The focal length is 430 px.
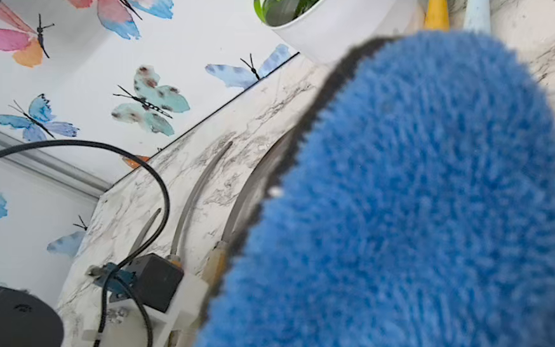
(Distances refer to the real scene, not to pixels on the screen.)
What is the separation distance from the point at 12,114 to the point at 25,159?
0.294 feet

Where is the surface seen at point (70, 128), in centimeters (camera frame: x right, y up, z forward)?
(-34.0, 7.2, 88.4)

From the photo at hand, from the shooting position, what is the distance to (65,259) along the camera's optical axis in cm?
93.1

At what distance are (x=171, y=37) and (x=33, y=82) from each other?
0.258 meters

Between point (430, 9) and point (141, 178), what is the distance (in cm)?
59.8

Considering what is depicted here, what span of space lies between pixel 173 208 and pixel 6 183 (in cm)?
40.8

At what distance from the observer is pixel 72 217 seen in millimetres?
963

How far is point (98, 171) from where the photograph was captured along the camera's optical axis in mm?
966

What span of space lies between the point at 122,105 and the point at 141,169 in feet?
0.356

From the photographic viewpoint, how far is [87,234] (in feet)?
2.961

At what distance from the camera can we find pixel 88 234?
2.939 ft

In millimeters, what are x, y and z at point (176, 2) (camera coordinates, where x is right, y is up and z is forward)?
(-122, 212, 638)

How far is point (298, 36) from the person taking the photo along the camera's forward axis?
35.3 centimetres

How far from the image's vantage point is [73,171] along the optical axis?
0.970 metres

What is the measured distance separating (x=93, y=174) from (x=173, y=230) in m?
0.413

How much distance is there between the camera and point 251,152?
0.572 meters

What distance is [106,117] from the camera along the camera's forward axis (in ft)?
2.768

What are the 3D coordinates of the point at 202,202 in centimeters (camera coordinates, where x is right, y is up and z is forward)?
(-8.8, -3.6, 60.7)
